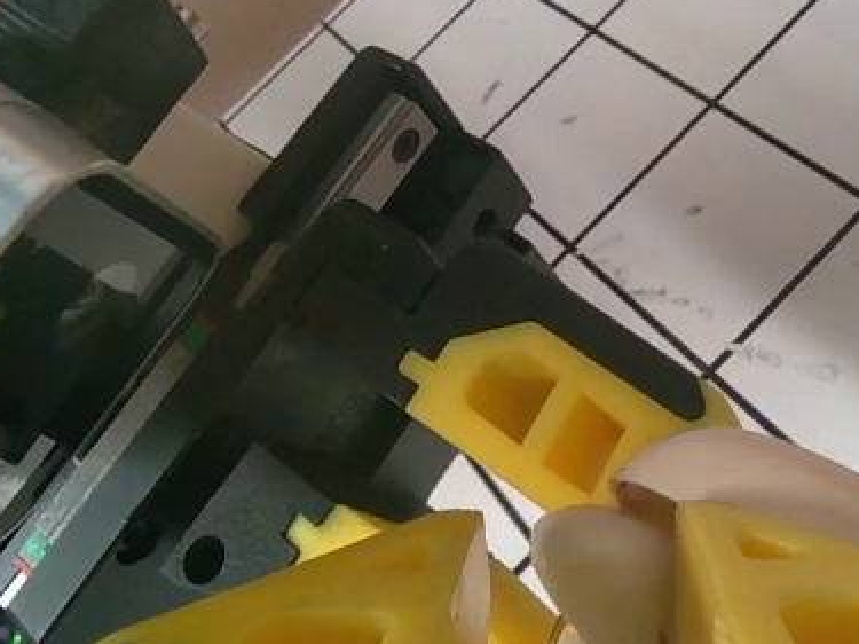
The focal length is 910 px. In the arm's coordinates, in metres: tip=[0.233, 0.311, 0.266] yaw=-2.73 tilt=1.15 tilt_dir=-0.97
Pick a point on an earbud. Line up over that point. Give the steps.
Earbud: at (608, 601)
Where the gripper would land: (594, 563)
Error right in the image ≈ 0.001 m
Error up in the image ≈ -0.004 m
Image right, in the arm's axes = (cos(yaw), sin(yaw)) = (cos(-2.73), sin(-2.73)) = (-0.916, -0.400)
Image up, in the arm's axes = (-sin(yaw), cos(yaw)) = (0.400, -0.916)
Move = error right * image right + error up * image up = 0.001 * (-0.916, -0.400) + (-0.004) * (0.400, -0.916) = (-0.003, 0.003) m
Target = tip + move = (0.233, 0.311) + (-0.003, 0.003) = (0.230, 0.314) m
Distance to move = sqrt((-0.003)^2 + 0.003^2) = 0.004 m
Lined up before moving (within 0.02 m)? 0.004 < 0.02, so yes
